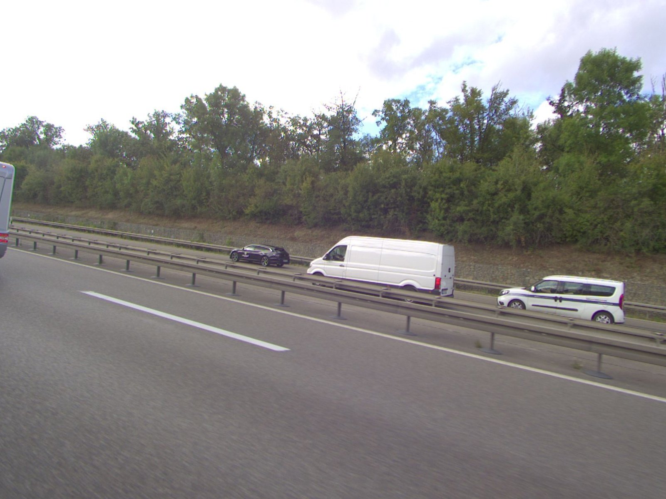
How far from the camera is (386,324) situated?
35.8ft

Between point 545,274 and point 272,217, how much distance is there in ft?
77.5

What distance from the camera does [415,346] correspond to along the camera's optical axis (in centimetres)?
833

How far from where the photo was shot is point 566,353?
32.5 feet

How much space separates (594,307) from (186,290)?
14913 millimetres

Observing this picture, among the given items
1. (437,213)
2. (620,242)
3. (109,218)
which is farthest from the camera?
(109,218)

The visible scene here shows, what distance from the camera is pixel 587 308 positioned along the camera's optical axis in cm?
1578

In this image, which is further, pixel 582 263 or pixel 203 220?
pixel 203 220

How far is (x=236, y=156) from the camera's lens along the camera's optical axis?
48052 millimetres

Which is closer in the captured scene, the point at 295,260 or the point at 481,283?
the point at 481,283

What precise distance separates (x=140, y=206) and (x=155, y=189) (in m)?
4.18

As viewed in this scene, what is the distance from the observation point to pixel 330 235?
1350 inches

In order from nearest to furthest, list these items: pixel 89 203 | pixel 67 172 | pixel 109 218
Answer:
pixel 109 218 → pixel 89 203 → pixel 67 172

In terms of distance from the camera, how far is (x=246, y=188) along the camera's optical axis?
43.4m

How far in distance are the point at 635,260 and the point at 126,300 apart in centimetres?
2611

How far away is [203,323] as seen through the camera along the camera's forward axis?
7.84 metres

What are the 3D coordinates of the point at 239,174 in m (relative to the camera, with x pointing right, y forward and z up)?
(-10.42, 46.35, 8.04)

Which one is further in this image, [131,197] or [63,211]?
[63,211]

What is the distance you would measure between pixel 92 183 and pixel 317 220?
3869 centimetres

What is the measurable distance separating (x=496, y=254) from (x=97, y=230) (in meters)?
44.5

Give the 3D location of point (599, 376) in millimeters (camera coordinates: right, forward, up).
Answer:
(5042, 7609, -2325)

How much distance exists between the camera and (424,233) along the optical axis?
31.1 metres

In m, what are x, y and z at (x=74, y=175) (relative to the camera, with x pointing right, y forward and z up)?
(-36.18, 58.63, 9.94)
